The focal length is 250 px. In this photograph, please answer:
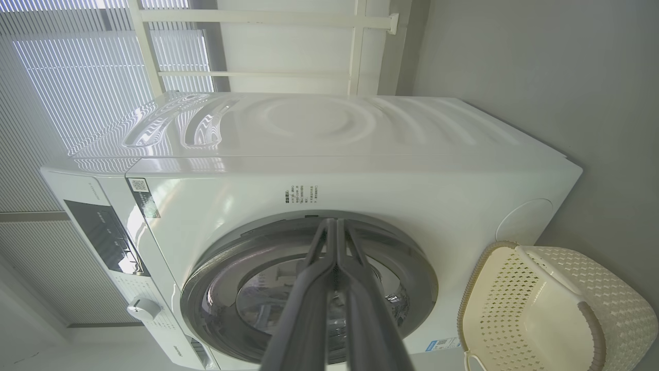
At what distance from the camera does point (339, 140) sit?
1.365 ft

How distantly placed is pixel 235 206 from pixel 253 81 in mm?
873

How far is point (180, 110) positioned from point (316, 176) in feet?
1.202

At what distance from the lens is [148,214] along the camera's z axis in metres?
0.343

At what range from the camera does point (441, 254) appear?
446mm

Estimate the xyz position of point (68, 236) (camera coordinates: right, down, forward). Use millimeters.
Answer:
(-1466, 281, 1372)

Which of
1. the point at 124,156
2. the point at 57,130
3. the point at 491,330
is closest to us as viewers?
the point at 124,156

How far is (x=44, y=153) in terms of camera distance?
1171 millimetres

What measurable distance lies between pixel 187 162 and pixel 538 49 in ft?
2.190

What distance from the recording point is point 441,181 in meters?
0.356

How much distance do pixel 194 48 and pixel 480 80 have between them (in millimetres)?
1006

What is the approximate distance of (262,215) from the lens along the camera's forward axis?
359mm

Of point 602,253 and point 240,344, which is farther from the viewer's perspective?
point 240,344

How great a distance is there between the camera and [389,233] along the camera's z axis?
0.359 m

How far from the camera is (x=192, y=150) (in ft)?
1.203

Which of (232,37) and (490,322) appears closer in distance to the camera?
(490,322)

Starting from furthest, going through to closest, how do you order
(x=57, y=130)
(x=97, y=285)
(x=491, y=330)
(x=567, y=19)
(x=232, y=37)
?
(x=97, y=285)
(x=57, y=130)
(x=232, y=37)
(x=491, y=330)
(x=567, y=19)

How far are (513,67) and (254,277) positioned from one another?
69.0cm

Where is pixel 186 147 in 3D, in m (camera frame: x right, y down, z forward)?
(-0.212, -0.060, 0.377)

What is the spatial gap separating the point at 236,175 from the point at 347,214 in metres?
0.161

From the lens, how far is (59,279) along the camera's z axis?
1536 millimetres

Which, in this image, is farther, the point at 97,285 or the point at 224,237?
the point at 97,285

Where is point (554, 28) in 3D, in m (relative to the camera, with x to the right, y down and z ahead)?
(0.423, -0.293, 0.433)
